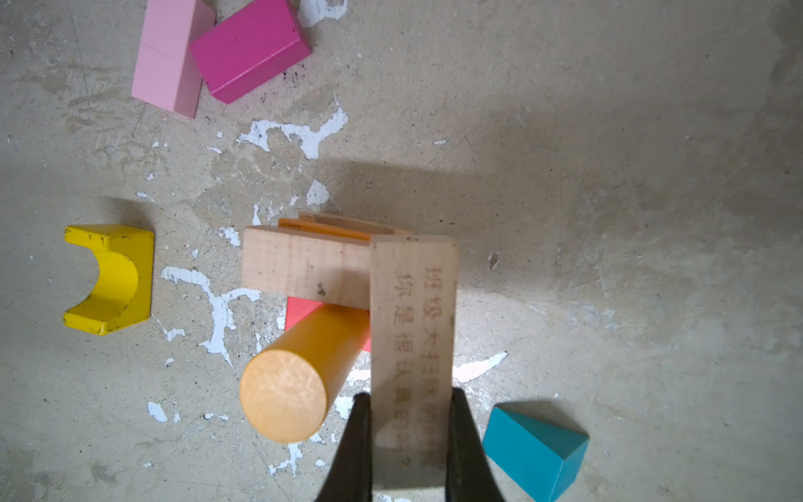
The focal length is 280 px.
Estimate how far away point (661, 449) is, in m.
0.163
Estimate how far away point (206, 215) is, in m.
0.183
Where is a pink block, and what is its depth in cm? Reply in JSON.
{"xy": [255, 44], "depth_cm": 15.3}
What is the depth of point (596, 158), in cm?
15.1
